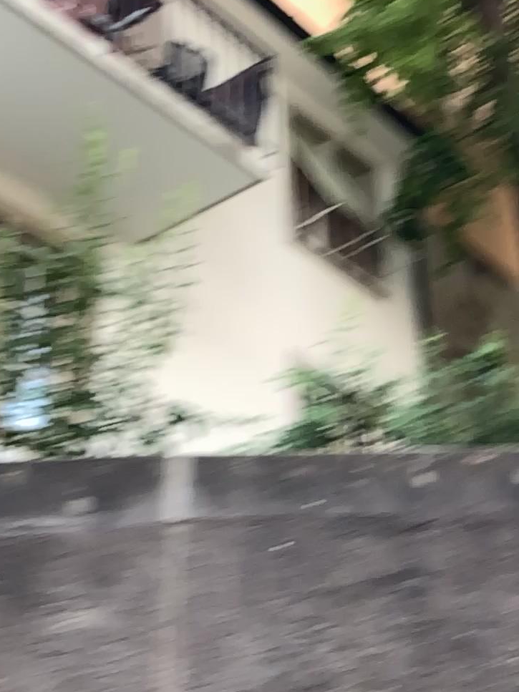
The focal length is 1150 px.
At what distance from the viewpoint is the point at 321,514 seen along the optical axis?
2.29 meters

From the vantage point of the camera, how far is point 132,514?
2.29m

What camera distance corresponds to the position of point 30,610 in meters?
2.19

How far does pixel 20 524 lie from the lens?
2.28 m

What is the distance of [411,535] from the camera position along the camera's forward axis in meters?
2.28

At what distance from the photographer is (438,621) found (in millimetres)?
2197

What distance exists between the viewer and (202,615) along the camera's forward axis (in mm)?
2189
